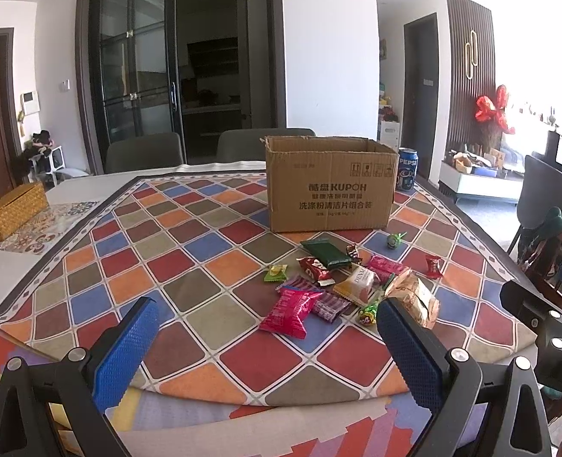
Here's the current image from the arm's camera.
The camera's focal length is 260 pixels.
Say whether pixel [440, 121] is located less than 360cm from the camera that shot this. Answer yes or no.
Yes.

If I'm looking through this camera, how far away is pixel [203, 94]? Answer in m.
About 3.306m.

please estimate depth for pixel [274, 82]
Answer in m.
About 1.424m.

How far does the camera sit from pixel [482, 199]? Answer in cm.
About 211.3cm.

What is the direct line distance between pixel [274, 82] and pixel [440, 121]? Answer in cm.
About 196.6cm.

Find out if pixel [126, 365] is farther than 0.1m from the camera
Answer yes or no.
No.

